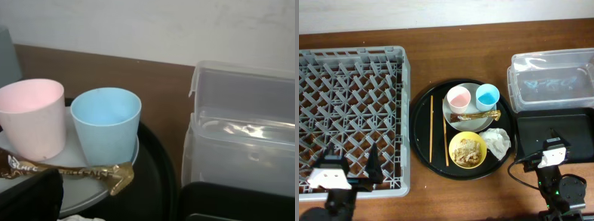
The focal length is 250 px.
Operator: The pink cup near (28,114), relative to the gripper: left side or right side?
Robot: Left.
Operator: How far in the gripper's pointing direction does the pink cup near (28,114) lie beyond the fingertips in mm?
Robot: About 148mm.
